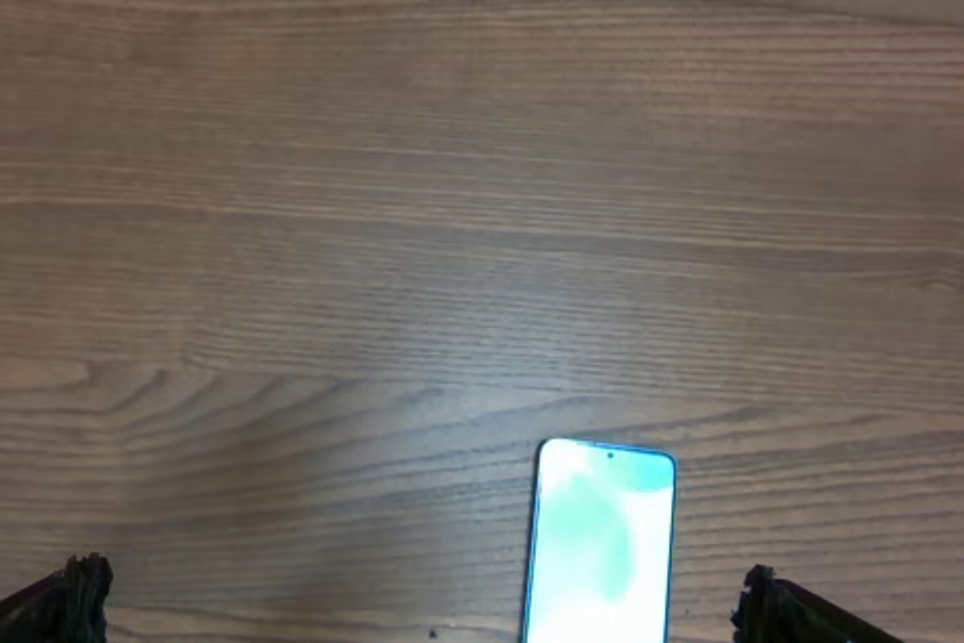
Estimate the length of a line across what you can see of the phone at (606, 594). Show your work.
Physical size ≈ 7.4 cm
Edge pixels: (528, 587), (667, 600)
Size in the image = √((667 - 528)² + (600 - 587)²) = 140 px
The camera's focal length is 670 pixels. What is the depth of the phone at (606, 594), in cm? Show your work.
Distance from the camera = focal length × physical size / size in the image = 670 × 7.4 / 140 = 35.4 cm
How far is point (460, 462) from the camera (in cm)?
35.8
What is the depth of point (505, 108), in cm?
39.2
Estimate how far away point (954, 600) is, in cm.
36.9
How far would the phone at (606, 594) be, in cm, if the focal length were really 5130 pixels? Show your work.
Distance from the camera = focal length × physical size / size in the image = 5130 × 7.4 / 140 = 271.2 cm
